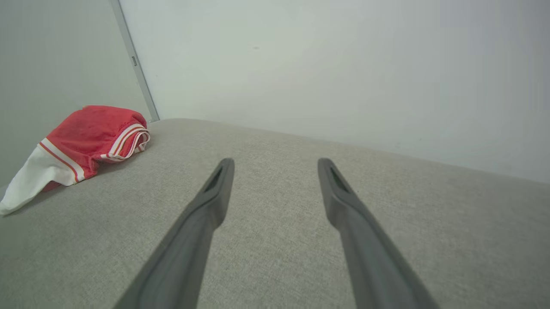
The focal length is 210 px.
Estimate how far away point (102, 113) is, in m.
0.38
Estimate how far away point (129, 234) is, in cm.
22.3
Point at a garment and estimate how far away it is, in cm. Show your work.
Position in the image: (81, 146)
Edge pixels: (53, 129), (80, 181)
Size in pixels = √((80 − 53)² + (181 − 129)²) = 59 px
True size ≈ 9.5 cm
Distance = focal length × true size / size in pixels = 210 × 9.5 / 59 = 33.8 cm
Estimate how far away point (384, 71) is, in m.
0.43
